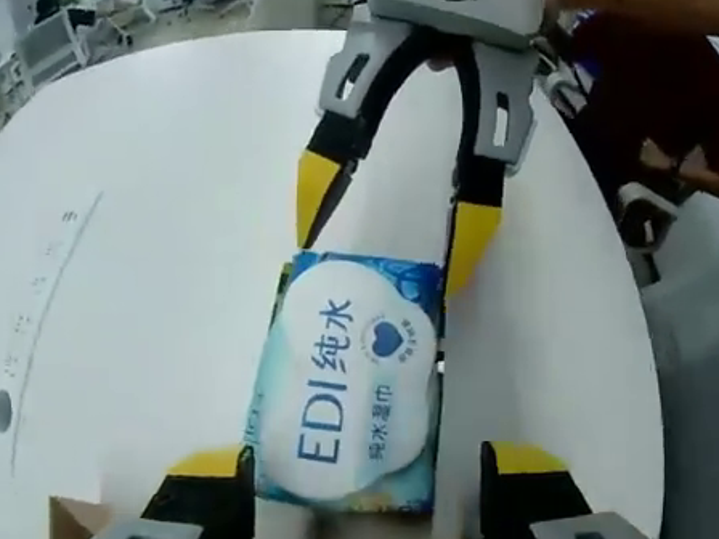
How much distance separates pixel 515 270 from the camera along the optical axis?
260mm

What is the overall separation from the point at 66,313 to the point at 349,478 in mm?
266

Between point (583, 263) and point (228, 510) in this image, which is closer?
point (228, 510)

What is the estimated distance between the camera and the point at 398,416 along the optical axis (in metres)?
0.134

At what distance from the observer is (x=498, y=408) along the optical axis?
0.201 m

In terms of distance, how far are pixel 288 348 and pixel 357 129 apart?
0.345ft

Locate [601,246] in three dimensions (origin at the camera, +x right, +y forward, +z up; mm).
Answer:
(249, 288, 30)

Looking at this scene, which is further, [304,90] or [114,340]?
[304,90]

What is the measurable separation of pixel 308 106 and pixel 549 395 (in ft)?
1.223

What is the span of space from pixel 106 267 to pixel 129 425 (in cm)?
13.9

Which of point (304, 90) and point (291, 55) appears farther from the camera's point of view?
point (291, 55)

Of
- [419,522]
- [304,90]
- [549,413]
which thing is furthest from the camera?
[304,90]

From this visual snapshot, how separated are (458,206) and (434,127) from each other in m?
0.251

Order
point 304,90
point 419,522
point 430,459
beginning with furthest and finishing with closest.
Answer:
point 304,90, point 419,522, point 430,459

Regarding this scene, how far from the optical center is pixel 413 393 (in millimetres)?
138

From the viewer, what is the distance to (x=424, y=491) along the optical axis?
0.420 feet

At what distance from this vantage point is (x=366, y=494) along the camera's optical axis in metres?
0.125

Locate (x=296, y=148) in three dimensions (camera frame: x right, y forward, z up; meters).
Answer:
(-0.062, 0.317, 0.120)

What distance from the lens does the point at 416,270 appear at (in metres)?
0.182

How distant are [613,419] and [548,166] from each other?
0.282 meters

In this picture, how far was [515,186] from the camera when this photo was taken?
31.4 cm

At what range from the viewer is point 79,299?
217mm

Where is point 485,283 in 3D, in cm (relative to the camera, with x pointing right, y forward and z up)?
(9.7, 25.1, -0.9)
